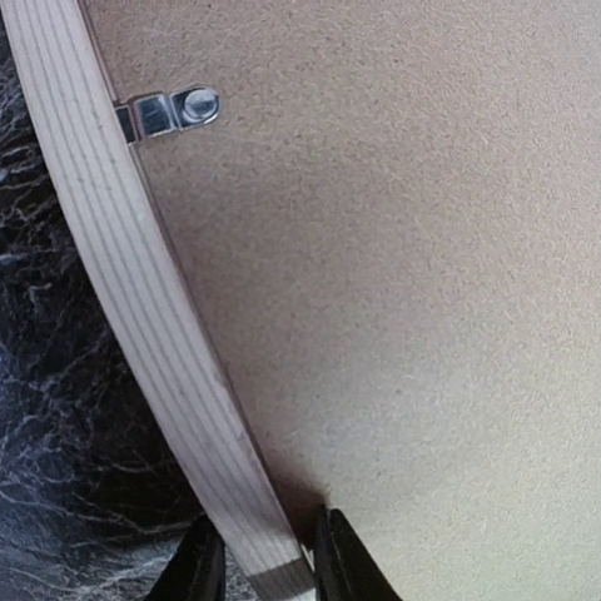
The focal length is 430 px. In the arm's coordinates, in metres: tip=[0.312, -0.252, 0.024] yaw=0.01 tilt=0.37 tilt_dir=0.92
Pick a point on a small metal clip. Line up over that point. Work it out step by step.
Small metal clip: at (152, 115)
Going straight down, the gripper lands at: (269, 529)
Gap right in the image ≈ -0.022 m
Gap up in the image ≈ 0.092 m
Image right, in the arm's axes = (cos(yaw), sin(yaw)) = (cos(0.01), sin(0.01)) = (1.000, 0.010)
Image up, in the arm's axes = (-sin(yaw), cos(yaw)) = (-0.010, 1.000)
Move = gap right · image right + gap up · image up = -0.022 · (1.000, 0.010) + 0.092 · (-0.010, 1.000) = (-0.023, 0.092) m
Goal = tip + move = (0.312, -0.252) + (-0.023, 0.092) = (0.289, -0.160) m
Length of the move = √((-0.023)² + 0.092²) = 0.095 m
Lined up to begin with (within 0.02 m)? 0.095 ≥ 0.02, so no
